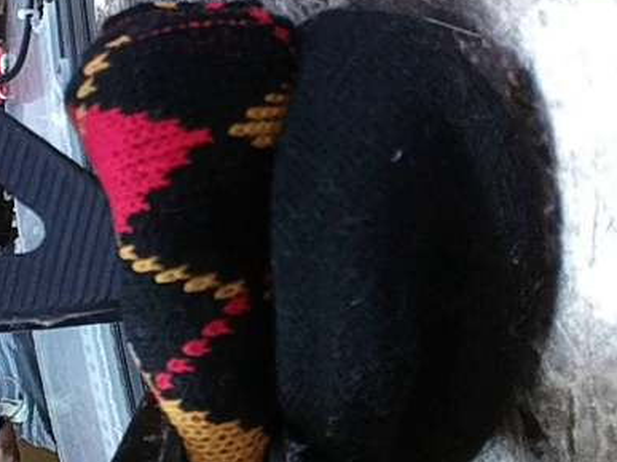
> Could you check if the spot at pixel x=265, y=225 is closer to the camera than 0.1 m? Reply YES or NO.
YES.
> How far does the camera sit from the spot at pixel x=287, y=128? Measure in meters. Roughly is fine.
0.07
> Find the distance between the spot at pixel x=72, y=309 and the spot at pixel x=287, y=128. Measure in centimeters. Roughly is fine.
4
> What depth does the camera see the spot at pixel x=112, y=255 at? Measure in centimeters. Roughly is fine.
8
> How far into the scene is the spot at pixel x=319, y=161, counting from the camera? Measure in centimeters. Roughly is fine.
6
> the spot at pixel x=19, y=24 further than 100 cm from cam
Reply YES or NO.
NO.
